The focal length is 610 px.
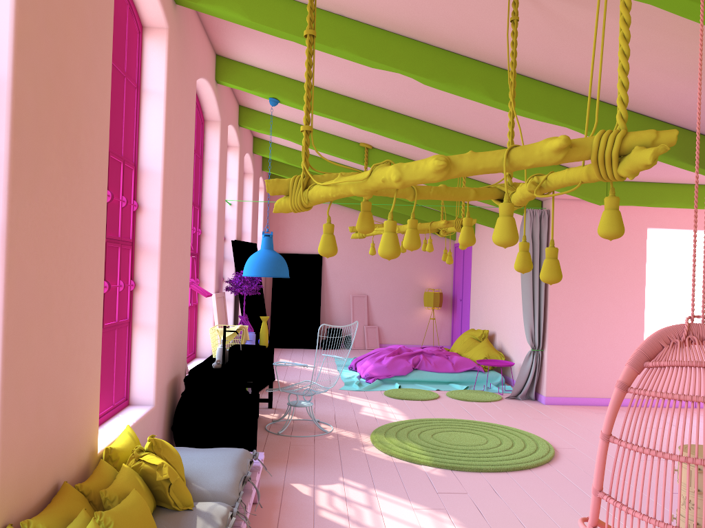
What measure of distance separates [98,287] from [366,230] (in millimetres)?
1491

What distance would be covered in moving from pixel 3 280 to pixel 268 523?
2690 mm

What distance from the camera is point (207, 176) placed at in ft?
23.7

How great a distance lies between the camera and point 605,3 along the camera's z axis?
7.92 feet

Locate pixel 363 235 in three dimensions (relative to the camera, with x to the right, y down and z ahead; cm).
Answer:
(15, -51, 876)

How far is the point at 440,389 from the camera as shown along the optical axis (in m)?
9.54

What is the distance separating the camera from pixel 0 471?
2335 millimetres

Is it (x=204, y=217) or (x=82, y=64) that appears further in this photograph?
(x=204, y=217)

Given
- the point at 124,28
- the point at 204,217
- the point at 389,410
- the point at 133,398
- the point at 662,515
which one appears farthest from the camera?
the point at 389,410

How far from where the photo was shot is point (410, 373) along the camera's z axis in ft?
32.8

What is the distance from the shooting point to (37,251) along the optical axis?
2.58 meters

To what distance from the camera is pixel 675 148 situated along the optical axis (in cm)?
493

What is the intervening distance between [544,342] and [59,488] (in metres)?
7.19

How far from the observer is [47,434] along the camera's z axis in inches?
108

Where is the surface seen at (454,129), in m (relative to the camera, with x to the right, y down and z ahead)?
(1.14, -1.59, 6.83)

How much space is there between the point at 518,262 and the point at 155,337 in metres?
2.79

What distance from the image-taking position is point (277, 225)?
14.4 m

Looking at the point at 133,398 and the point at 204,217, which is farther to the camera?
the point at 204,217

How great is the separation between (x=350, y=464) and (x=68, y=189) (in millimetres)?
3750

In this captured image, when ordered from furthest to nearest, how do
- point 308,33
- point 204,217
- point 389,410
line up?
point 389,410 → point 204,217 → point 308,33

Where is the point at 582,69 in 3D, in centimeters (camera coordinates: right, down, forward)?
(168, -147, 445)

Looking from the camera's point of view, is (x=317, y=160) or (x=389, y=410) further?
(x=317, y=160)

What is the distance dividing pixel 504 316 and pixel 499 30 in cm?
702
